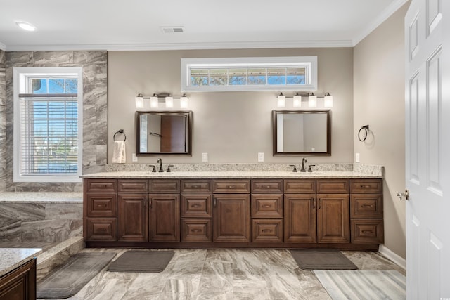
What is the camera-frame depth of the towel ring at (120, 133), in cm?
394.3
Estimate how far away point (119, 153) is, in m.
3.855
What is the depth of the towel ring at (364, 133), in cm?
351.8
